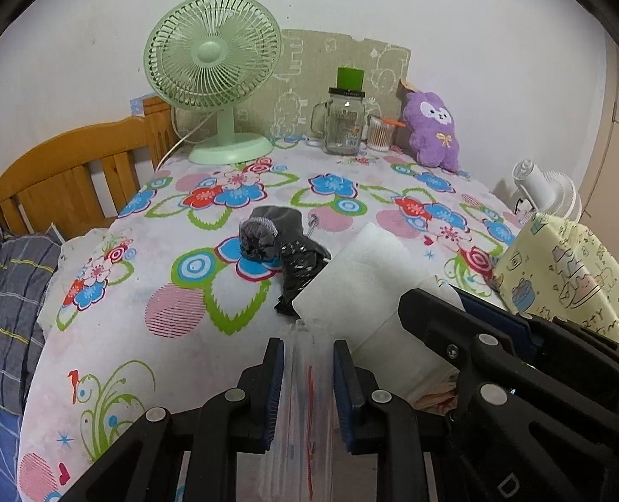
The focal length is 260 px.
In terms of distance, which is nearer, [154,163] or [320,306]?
[320,306]

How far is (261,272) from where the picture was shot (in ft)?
0.765

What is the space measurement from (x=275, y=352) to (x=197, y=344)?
0.101 meters

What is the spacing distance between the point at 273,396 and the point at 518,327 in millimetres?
96

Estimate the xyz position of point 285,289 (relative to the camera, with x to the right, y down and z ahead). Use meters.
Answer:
(-0.018, 0.028, 0.193)

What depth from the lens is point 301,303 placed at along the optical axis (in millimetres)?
152

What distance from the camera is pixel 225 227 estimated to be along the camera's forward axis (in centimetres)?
28.5

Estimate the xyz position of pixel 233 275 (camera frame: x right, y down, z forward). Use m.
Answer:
(-0.068, 0.021, 0.227)

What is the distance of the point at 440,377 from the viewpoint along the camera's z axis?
0.099m

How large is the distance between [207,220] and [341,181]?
8.35 inches

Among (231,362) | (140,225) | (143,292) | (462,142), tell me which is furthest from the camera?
(462,142)

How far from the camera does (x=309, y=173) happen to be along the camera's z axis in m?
0.417

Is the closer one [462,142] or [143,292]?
[143,292]

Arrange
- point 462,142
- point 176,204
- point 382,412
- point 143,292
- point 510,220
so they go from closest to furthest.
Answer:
1. point 382,412
2. point 143,292
3. point 176,204
4. point 510,220
5. point 462,142

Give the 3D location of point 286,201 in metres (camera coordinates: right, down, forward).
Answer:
(-0.030, -0.065, 0.337)

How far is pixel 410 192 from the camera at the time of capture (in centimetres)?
39.6

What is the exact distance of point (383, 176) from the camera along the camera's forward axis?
0.437 m

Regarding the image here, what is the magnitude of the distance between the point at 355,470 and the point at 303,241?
0.546 feet

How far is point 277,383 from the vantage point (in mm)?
87

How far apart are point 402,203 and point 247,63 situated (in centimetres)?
31.7

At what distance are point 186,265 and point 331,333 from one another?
16.6 centimetres

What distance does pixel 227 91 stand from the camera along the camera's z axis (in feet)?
1.128

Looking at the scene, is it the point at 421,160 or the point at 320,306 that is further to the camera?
the point at 421,160
